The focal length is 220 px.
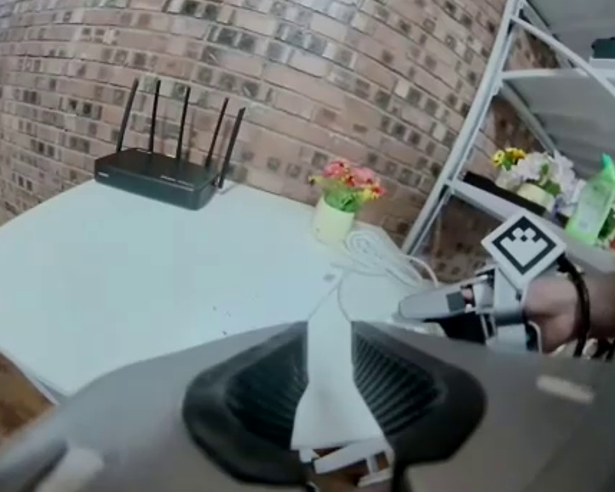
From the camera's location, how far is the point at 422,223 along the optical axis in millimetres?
676

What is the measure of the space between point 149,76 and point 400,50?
0.73 meters

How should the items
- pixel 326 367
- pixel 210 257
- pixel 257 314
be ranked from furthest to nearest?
pixel 210 257
pixel 257 314
pixel 326 367

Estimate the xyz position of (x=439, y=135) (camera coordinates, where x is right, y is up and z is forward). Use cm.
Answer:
(43.8, 35.6, 58.3)

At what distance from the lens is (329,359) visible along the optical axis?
0.795 feet

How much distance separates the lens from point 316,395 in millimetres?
200

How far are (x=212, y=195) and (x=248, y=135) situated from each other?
0.21 metres

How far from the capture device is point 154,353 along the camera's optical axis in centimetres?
17.2

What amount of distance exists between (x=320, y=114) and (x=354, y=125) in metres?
0.11

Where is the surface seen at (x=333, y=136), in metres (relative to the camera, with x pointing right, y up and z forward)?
(0.074, 0.314, 0.568)

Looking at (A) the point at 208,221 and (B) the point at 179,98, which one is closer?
(A) the point at 208,221

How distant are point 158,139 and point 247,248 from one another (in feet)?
1.58

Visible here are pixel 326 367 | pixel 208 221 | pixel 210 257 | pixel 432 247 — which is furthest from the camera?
pixel 432 247

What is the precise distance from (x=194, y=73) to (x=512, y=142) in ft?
3.83

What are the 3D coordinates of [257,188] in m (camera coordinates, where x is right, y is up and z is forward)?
(-0.154, 0.172, 0.629)

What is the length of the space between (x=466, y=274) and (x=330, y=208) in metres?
0.91

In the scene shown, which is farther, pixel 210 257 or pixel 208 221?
pixel 208 221

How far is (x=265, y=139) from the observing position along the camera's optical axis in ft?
1.82

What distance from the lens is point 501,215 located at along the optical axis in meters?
0.41

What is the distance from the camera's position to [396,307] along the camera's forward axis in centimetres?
37.0

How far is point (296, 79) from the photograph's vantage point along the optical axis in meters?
0.48

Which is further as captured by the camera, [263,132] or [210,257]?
[263,132]

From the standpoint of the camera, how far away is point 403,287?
0.44m
